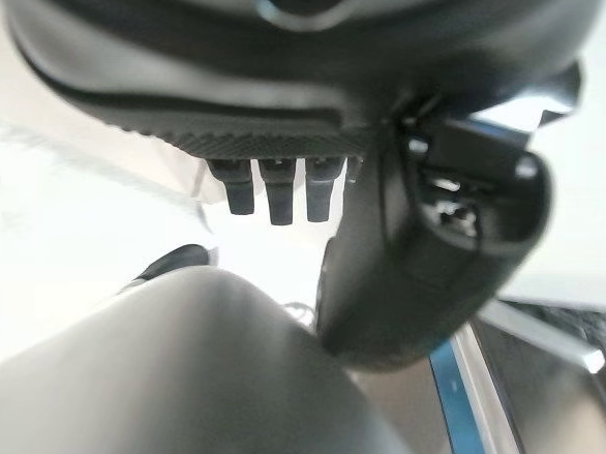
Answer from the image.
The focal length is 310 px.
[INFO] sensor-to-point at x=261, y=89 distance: 5.2 cm.
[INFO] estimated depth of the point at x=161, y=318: 10.9 cm.
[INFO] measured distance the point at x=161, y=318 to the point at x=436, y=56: 10.8 cm.
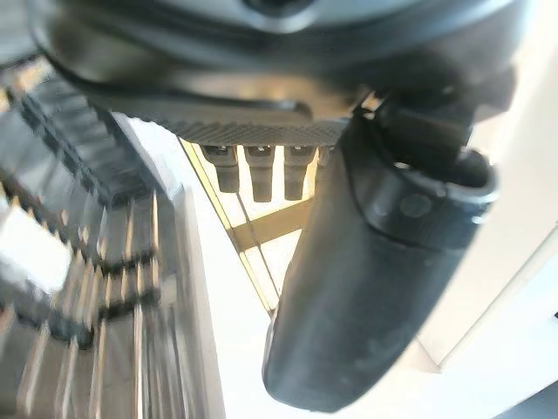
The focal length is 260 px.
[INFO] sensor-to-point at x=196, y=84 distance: 4.9 cm.
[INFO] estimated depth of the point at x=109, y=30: 4.2 cm.
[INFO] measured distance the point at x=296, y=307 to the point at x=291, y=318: 0.4 cm.
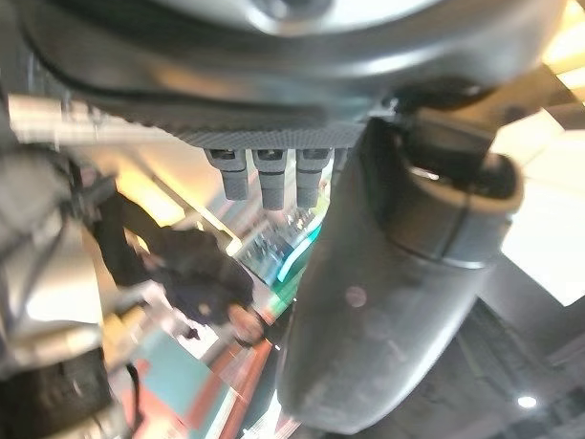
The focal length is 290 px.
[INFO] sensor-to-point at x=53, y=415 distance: 23.4 cm.
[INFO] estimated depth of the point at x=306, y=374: 7.6 cm.
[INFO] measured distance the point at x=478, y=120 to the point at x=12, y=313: 34.9 cm.
